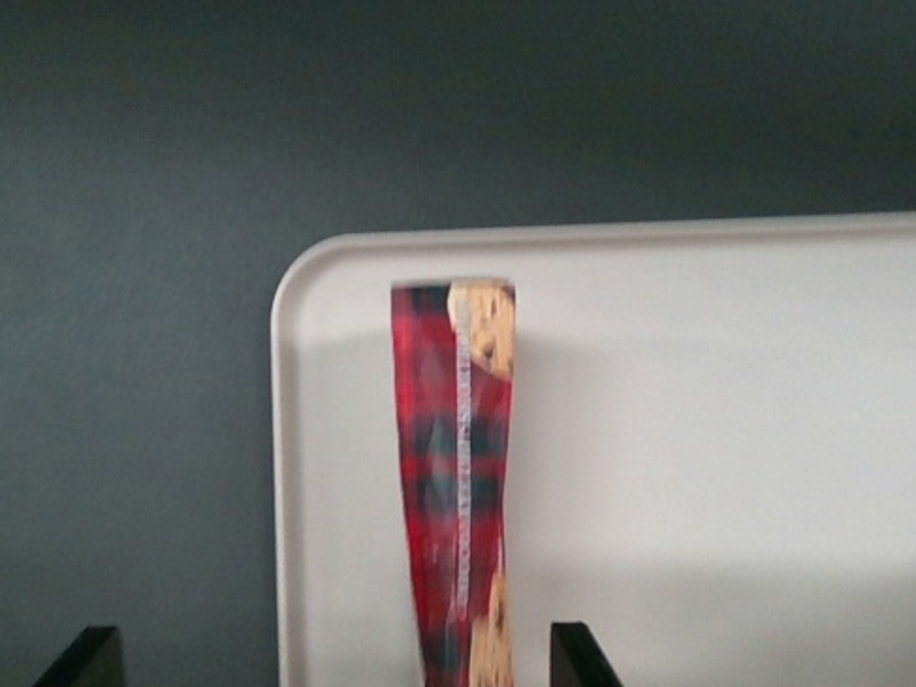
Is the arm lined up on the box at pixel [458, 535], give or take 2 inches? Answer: yes
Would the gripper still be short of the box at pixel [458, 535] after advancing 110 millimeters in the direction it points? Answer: no
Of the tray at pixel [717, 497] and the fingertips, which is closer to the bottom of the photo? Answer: the fingertips
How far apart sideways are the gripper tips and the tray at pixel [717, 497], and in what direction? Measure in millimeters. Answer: right 150 millimeters
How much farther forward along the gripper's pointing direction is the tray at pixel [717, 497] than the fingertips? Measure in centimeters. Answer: approx. 13.6 centimeters
